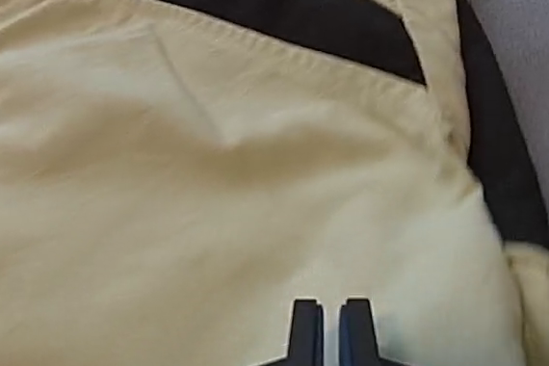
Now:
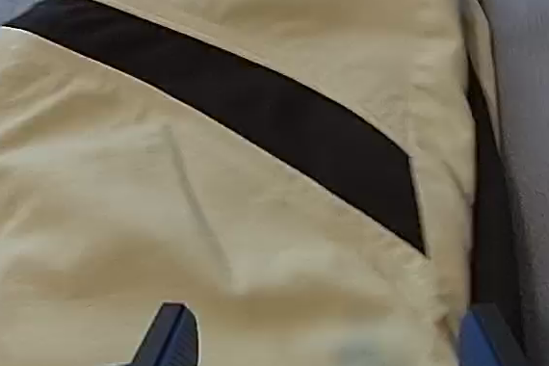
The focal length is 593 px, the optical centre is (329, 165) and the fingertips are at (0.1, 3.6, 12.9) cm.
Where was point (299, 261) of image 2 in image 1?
[292, 117]
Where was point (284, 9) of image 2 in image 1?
out of view
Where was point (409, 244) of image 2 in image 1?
[408, 79]
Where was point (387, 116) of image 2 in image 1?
out of view
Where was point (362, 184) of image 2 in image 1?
[355, 44]
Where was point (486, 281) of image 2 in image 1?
[482, 113]
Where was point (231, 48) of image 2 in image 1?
out of view
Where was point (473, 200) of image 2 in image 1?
[461, 52]
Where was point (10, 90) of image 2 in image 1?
out of view
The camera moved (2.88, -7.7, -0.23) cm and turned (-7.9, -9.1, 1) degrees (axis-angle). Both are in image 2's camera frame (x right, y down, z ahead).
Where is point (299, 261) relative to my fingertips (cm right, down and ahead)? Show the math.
Same point in image 1: (292, 117)
Lens distortion: small
With the camera's turn undone = (292, 117) rotated by (7.9, 9.1, -1) degrees = (385, 33)
Parallax in y = 33 − 261 = -228 px
Pixels from centre = 33 − 165 = -132 px
Depth = (focal length × move down − pixels from centre × move ahead) / parallax = (593 × (-7.7) − (-132) × (-0.23)) / (-228) = (-4566.1 − 30.36) / (-228) = -4596.46 / (-228) = 20.2 cm
Right of the camera = (x − centre x) × depth / focal length = (299 − 329) × 20.2 / 593 = -1.0 cm
Down from the camera = (y − centre y) × depth / focal length = (261 − 165) × 20.2 / 593 = 3.3 cm
From the fingertips = (right, down, depth) − fingertips = (-1.0, 3.3, 20.2) − (0.1, 3.6, 12.9) = (-1.1, -0.3, 7.3) cm
Would the fingertips close on that exact spot? no
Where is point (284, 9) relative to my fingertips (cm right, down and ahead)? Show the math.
Same point in image 1: out of view, so can't triangulate
Estimated depth ≈ 23.1 cm
Right of the camera = (x − centre x) × depth / focal length = (284 − 329) × 23.1 / 593 = -1.8 cm
Down from the camera = (y − centre y) × depth / focal length = (9 − 165) × 23.1 / 593 = -6.1 cm
From the fingertips = (right, down, depth) − fingertips = (-1.8, -6.1, 23.1) − (0.1, 3.6, 12.9) = (-1.9, -9.7, 10.2) cm
Would the fingertips close on that exact spot? no
